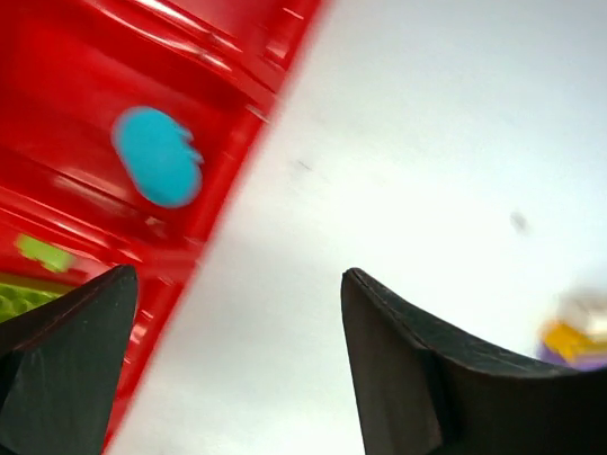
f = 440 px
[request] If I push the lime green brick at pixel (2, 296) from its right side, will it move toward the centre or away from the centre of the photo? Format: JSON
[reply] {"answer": "away from the centre"}
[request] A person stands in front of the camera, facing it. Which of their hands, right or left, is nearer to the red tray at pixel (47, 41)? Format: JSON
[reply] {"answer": "right"}
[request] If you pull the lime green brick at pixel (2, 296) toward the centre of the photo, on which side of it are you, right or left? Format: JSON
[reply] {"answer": "right"}
